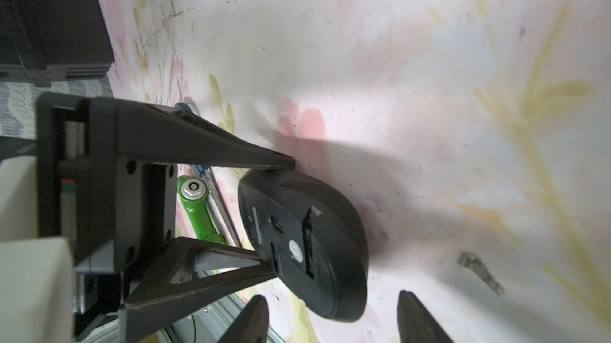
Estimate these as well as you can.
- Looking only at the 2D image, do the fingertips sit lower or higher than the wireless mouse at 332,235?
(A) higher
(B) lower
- (B) lower
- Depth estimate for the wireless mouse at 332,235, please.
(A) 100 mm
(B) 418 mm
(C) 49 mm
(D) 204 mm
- (A) 100 mm
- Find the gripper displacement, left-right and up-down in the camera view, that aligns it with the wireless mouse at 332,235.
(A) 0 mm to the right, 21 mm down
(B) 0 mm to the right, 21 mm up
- (B) 0 mm to the right, 21 mm up
